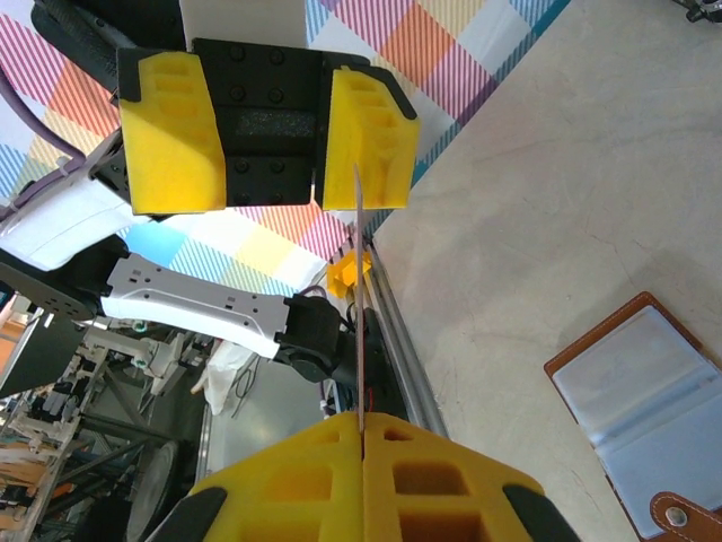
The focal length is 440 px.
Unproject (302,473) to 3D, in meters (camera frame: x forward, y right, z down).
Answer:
(0.072, -0.009, 0.033)

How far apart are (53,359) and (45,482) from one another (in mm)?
2473

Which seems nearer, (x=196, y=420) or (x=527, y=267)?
(x=527, y=267)

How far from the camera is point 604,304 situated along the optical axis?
375 mm

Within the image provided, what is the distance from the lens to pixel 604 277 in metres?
0.386

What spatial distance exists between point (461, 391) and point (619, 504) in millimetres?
176

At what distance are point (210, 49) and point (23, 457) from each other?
3.550 m

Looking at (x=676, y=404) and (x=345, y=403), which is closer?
(x=676, y=404)

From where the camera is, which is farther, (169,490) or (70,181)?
(169,490)

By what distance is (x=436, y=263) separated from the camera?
0.591 meters

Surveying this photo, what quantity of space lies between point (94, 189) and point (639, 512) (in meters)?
0.436

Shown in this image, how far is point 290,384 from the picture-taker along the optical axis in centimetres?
77.0

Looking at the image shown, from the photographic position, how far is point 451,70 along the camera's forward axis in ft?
2.328

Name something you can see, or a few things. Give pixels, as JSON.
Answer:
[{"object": "card", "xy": [360, 328]}]

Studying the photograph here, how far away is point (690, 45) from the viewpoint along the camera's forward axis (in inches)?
16.61

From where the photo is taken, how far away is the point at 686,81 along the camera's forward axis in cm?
40.7

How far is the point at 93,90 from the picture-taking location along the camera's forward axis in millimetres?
642

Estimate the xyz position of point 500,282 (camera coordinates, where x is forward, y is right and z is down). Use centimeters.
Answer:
(48.3, 15.7, 1.1)
